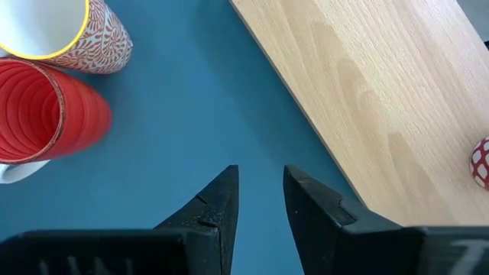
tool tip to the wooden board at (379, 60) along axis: 0.172 meters
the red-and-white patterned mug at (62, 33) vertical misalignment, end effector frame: up: 0.066 meters
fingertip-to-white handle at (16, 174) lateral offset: left: 0.228 meters
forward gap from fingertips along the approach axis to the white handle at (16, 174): 0.111 meters
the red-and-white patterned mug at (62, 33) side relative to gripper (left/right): left
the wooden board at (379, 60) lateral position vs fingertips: right: 0.130 meters
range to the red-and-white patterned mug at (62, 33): 0.213 meters
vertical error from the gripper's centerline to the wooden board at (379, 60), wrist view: up: 0.041 meters
